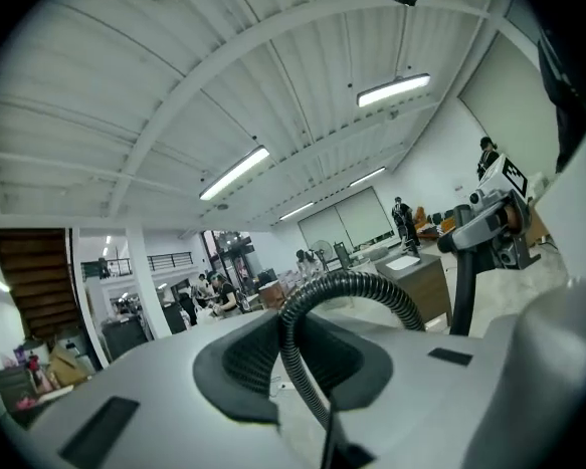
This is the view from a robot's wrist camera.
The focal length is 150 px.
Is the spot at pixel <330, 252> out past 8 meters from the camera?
no
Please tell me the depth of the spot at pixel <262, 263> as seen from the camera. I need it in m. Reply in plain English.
In this image, the depth of the spot at pixel <262, 263> is roughly 6.11 meters.
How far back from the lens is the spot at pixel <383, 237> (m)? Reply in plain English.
Measured from the camera, the spot at pixel <383, 237> is 5.27 meters away.
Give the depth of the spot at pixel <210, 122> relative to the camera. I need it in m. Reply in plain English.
Looking through the camera, the spot at pixel <210, 122> is about 1.23 meters away.
